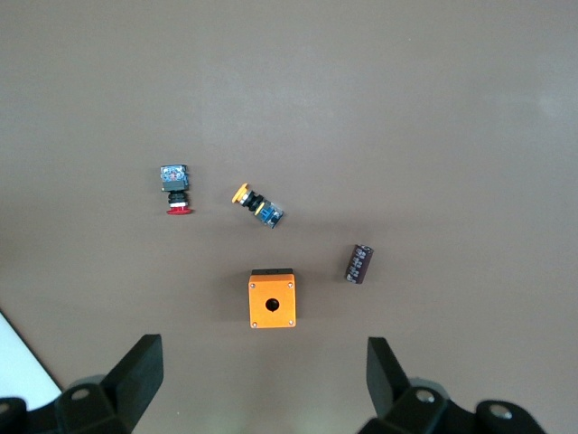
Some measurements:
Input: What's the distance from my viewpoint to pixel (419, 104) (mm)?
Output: Around 561 millimetres.
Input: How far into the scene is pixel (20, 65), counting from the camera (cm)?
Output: Maybe 53.1 centimetres.
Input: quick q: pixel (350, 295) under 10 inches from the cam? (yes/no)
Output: No.
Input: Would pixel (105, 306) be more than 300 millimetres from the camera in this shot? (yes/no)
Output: Yes.
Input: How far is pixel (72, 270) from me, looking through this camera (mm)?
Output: I'd estimate 594 millimetres.
